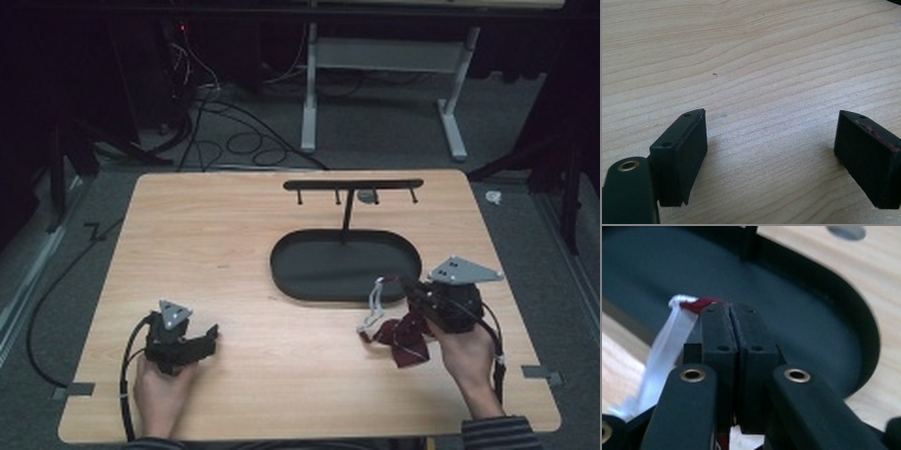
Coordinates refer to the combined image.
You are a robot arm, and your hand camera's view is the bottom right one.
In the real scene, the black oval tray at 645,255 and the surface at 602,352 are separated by 0.119m, point to point.
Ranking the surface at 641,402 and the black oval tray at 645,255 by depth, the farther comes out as the black oval tray at 645,255.
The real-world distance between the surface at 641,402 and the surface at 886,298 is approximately 0.255m.
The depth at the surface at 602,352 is 0.227m.
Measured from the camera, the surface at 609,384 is 0.214m away.
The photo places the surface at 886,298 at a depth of 0.323m.
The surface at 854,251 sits 0.360m from the camera.
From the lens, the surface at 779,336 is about 0.266m away.
